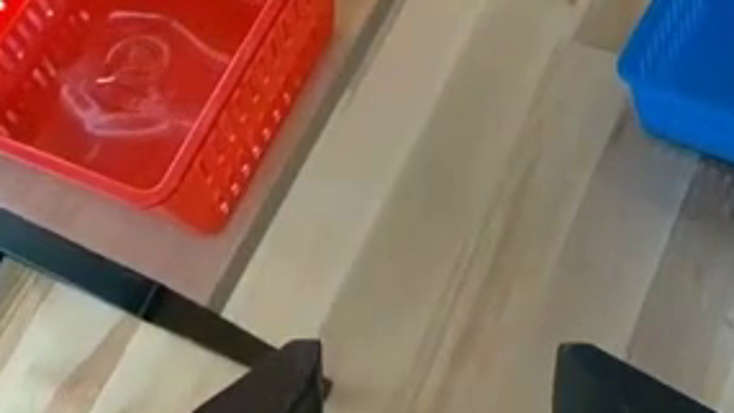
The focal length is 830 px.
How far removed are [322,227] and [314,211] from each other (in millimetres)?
10

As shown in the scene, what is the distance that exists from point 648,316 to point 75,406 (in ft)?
0.921

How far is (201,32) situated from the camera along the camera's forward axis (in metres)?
0.308

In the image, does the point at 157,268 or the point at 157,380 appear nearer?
the point at 157,268

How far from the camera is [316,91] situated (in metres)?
0.285

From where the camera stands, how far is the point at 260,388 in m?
0.088

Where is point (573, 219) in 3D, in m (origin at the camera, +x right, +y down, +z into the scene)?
(0.101, 0.007, 0.405)

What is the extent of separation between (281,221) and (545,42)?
172 millimetres

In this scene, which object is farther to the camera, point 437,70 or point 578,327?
point 437,70

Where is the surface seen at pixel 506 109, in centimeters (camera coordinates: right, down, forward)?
(7.3, -5.1, 43.8)

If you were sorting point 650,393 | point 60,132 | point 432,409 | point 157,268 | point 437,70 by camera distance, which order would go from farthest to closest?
point 437,70
point 432,409
point 60,132
point 157,268
point 650,393

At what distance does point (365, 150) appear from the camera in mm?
444

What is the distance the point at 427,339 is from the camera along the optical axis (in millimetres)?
393

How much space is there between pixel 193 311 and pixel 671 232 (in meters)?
0.244

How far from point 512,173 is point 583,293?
7.3 cm

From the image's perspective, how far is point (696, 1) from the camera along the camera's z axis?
427mm

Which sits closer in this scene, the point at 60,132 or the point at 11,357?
the point at 60,132

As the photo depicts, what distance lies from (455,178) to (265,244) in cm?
10.4

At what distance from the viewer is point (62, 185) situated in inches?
10.64

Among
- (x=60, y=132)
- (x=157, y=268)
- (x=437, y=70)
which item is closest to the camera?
(x=157, y=268)

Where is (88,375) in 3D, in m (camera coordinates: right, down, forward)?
(-0.141, 0.086, 0.419)

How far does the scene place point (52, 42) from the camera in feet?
1.028

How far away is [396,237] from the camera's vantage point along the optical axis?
0.419m
